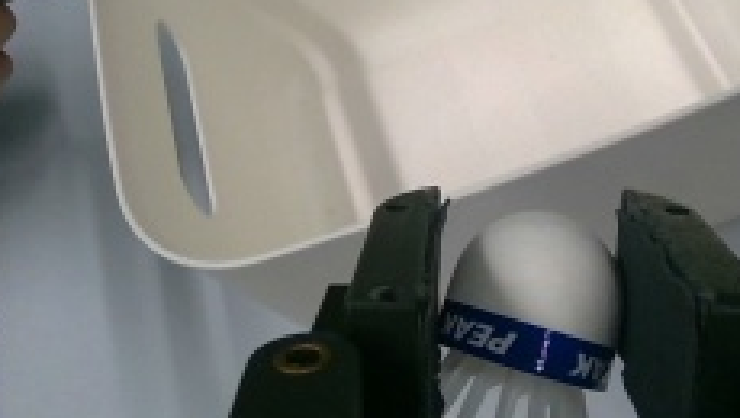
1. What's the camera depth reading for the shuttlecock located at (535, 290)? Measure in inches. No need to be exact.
around 3 in
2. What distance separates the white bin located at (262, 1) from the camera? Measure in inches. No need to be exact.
around 13 in
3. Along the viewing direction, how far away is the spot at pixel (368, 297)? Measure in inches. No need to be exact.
around 3 in
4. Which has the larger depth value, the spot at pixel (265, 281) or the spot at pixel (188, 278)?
the spot at pixel (188, 278)
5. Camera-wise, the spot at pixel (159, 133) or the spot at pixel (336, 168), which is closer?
the spot at pixel (159, 133)
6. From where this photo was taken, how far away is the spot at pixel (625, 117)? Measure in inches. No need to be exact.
around 13 in
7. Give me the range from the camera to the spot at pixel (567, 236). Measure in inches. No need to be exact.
around 3 in
